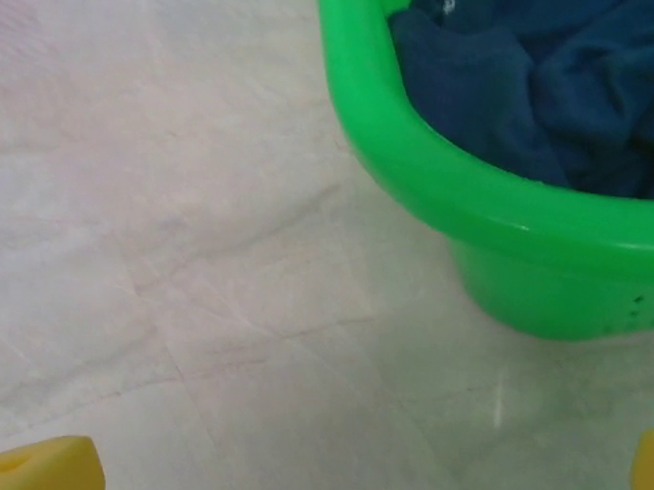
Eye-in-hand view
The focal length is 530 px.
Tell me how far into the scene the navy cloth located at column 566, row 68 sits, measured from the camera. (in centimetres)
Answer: ~18.7 cm
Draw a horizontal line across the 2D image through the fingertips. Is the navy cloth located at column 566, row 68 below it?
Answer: no
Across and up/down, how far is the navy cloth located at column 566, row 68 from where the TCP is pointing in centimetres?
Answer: 7.2 cm to the right / 5.1 cm up
